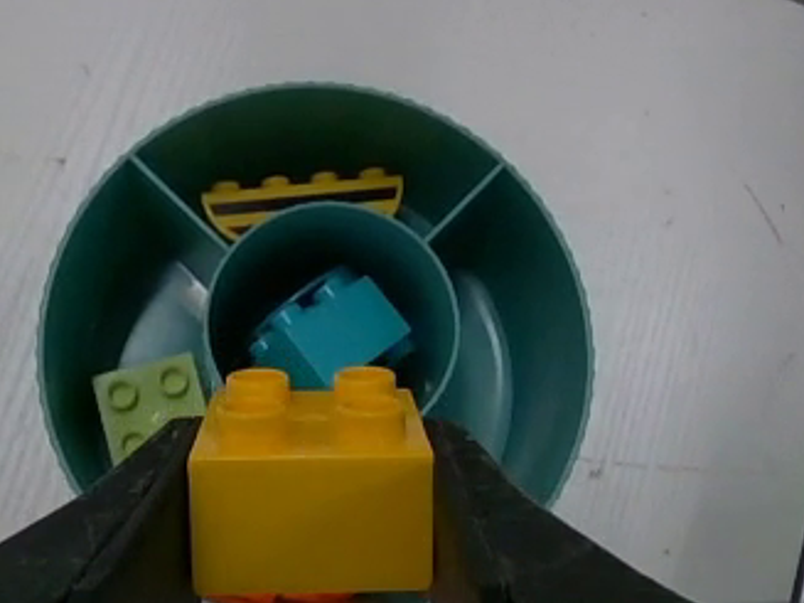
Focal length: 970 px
As seen in the photo, from the gripper the pale green lego at (143, 397) is off to the left.
Measured against the pale green lego at (143, 397), the yellow lego at (308, 481) falls to the right in the image.
the depth move for the pale green lego at (143, 397) to reach the yellow lego at (308, 481), relative to the camera, is closer
